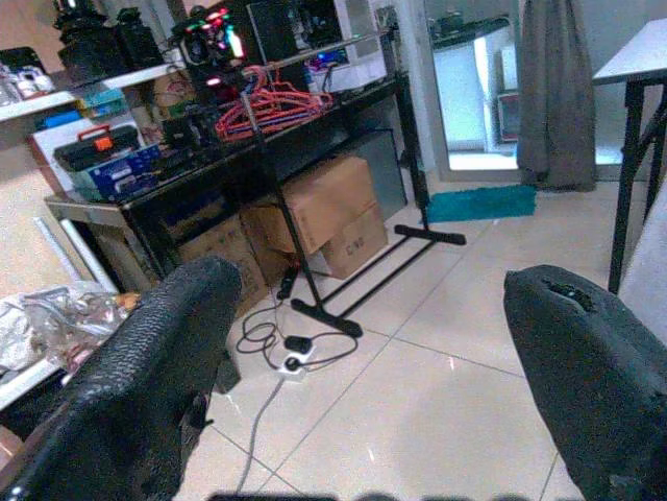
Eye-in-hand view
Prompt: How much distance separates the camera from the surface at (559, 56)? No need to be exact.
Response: 154 cm

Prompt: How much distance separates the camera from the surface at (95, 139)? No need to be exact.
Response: 136 cm

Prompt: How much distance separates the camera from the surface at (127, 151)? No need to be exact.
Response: 137 cm

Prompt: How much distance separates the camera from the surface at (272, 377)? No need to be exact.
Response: 133 cm

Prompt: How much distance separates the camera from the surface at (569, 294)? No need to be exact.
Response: 8 cm

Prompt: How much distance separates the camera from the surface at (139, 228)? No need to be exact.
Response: 109 cm

